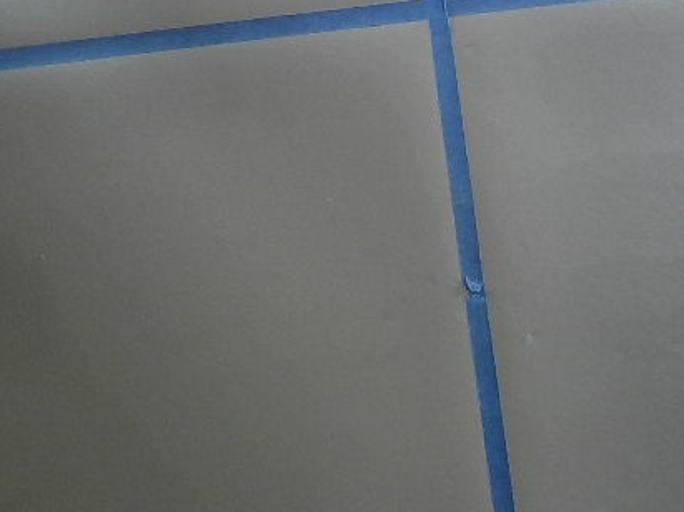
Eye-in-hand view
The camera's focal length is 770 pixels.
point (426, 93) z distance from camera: 36.7 centimetres
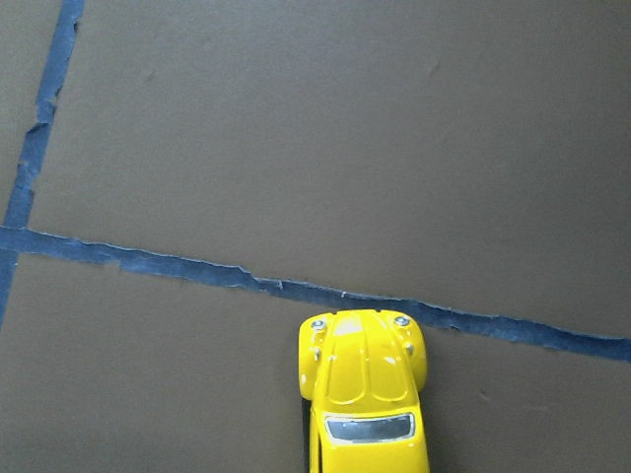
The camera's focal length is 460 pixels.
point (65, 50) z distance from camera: 20.1 centimetres
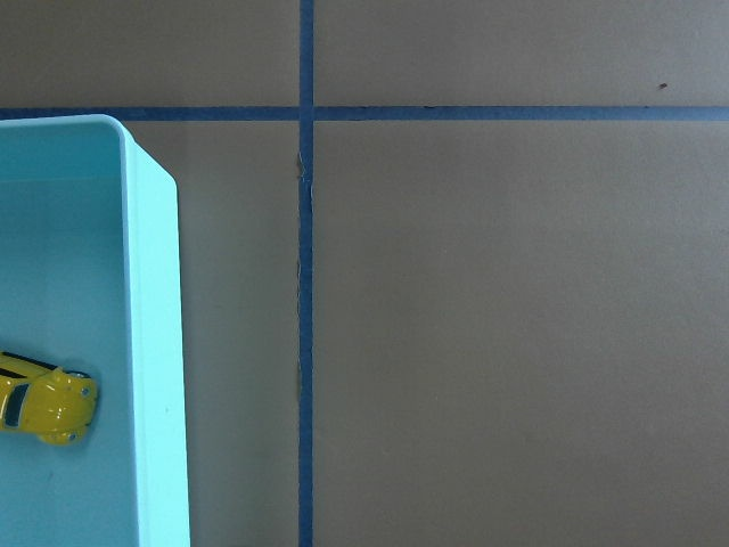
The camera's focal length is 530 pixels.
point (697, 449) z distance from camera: 37.7 centimetres
